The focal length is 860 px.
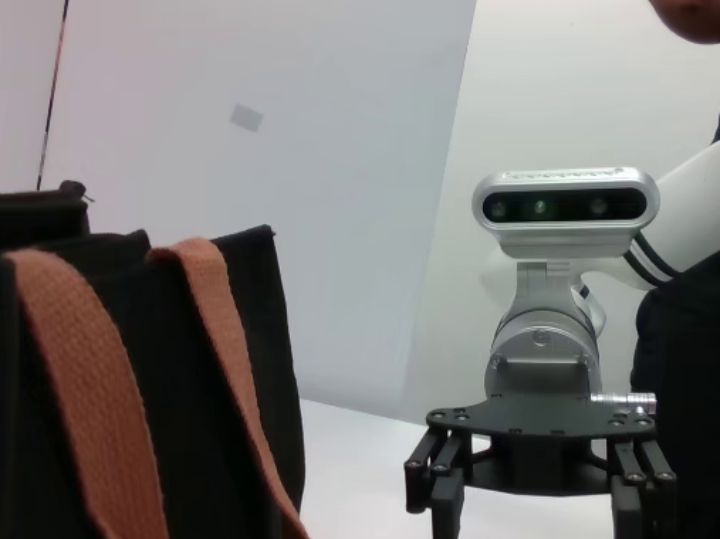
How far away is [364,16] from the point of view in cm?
87.3

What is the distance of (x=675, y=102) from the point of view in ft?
5.781

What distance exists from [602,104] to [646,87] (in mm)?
94

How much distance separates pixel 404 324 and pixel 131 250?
62.7 centimetres

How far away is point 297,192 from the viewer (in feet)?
2.940

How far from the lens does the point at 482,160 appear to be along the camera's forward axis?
180.9 centimetres

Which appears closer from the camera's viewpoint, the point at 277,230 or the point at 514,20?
the point at 277,230

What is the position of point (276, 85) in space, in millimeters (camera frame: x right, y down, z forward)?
(-86, -189, 887)

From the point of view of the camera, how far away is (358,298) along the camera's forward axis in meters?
0.902

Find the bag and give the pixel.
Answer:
[77,406]

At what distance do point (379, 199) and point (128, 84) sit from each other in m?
0.286

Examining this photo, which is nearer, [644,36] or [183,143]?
[183,143]

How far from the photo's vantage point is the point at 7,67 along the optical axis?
829mm

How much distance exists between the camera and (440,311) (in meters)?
1.842

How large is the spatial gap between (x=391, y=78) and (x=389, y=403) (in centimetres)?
33.8

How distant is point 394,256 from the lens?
0.896 metres

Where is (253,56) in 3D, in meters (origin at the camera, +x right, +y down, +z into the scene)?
(-0.109, -0.219, 0.886)

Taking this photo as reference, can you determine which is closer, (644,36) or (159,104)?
(159,104)
